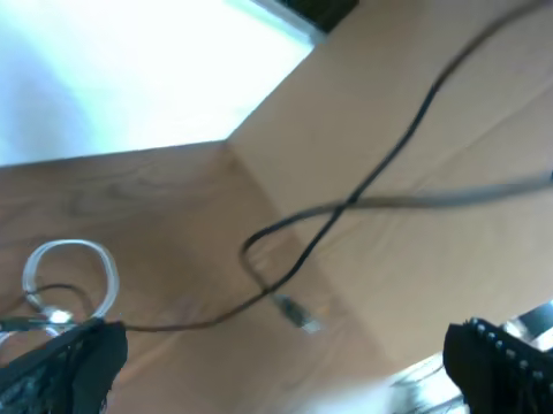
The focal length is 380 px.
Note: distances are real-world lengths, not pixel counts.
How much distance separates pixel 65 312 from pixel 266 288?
1.385 feet

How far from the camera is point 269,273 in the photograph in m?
0.862

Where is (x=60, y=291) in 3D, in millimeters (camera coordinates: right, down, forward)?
(-283, 111, 497)

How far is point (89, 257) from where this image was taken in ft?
1.827

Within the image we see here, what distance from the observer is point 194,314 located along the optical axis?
634 millimetres

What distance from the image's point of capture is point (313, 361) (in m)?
0.792

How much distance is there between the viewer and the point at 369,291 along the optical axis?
1.012 m

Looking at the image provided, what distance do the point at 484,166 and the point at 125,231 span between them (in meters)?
0.761

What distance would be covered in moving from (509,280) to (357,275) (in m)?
0.364

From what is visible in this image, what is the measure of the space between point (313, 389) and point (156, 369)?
13.82 inches

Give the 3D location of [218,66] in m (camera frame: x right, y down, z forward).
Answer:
(-0.108, -0.264, 0.702)

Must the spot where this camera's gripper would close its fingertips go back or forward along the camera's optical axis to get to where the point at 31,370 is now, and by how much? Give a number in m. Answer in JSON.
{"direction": "back", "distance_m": 0.028}

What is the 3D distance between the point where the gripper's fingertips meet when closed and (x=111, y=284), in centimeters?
52.6

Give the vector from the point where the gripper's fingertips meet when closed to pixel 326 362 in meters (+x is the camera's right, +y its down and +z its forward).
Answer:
(0.109, 0.310, 0.724)

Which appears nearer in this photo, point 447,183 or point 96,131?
point 96,131

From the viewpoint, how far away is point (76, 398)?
0.269ft

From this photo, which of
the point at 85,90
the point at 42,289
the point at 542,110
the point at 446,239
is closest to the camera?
the point at 42,289

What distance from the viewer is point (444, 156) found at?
0.857 m

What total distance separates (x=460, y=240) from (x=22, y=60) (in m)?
0.893

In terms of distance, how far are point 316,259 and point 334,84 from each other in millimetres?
475

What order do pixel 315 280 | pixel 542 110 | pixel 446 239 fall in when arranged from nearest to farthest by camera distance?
pixel 542 110
pixel 446 239
pixel 315 280

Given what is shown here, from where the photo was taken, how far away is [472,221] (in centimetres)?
86.5

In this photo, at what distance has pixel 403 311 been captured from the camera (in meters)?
0.979

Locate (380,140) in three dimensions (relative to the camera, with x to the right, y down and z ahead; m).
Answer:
(0.256, -0.162, 0.907)

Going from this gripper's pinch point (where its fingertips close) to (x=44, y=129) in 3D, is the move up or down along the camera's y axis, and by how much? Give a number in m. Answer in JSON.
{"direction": "up", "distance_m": 0.143}

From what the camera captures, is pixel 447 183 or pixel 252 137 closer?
pixel 447 183
